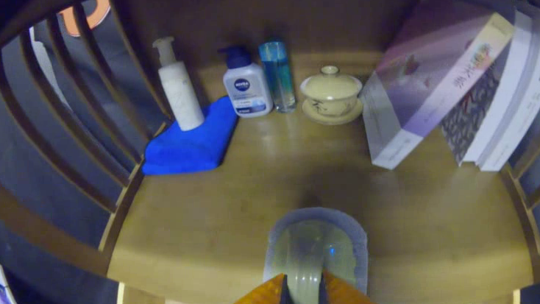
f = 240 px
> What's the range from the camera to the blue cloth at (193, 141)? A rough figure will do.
Approximately 340 mm.
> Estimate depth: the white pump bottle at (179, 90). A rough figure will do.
Approximately 339 mm.
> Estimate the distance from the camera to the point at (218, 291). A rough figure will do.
Approximately 193 mm.
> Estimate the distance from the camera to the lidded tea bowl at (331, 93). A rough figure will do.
Approximately 290 mm.
